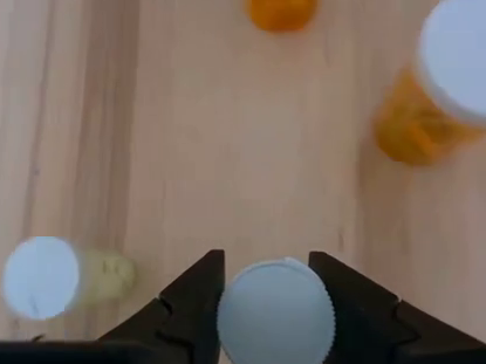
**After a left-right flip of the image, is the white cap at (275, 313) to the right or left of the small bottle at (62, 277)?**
left

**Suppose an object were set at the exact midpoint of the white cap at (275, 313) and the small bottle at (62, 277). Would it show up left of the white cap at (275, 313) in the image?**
yes

